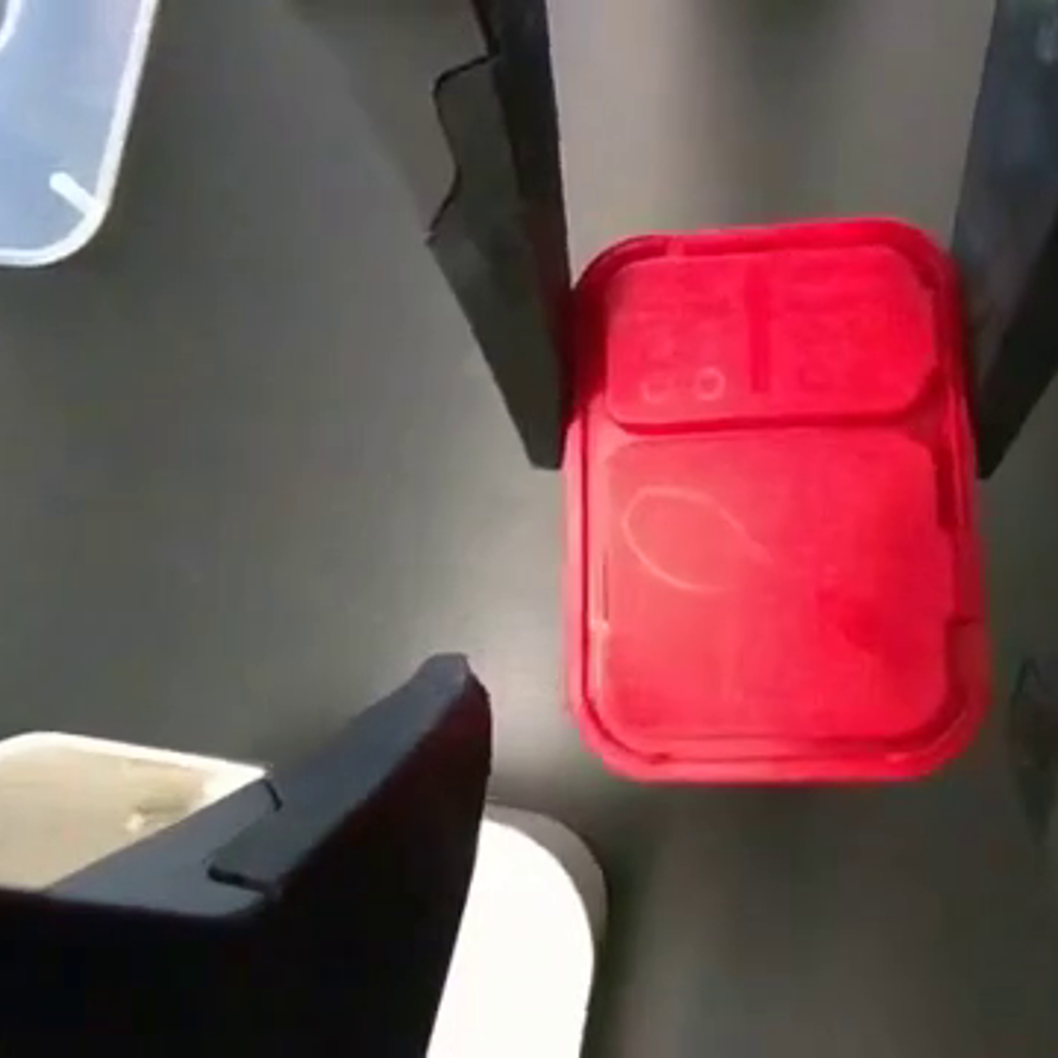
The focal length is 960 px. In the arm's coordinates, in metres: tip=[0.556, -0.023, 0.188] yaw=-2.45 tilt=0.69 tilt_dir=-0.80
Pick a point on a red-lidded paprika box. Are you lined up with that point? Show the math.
Red-lidded paprika box: at (774, 501)
Going straight down, the gripper lands at: (746, 705)
Offset right in the image: about 0.004 m
Offset up in the image: about 0.022 m
Image right, in the arm's axes = (cos(yaw), sin(yaw)) = (cos(-2.45), sin(-2.45)) = (-0.770, -0.638)
Image up, in the arm's axes = (-sin(yaw), cos(yaw)) = (0.638, -0.770)
Move = offset right * image right + offset up * image up = 0.004 * (-0.770, -0.638) + 0.022 * (0.638, -0.770) = (0.011, -0.019) m
Target = tip + move = (0.556, -0.023) + (0.011, -0.019) = (0.567, -0.042) m
Distance to move = sqrt(0.011^2 + (-0.019)^2) = 0.022 m
Lined up (within 0.02 m)? 0.022 >= 0.02, so no
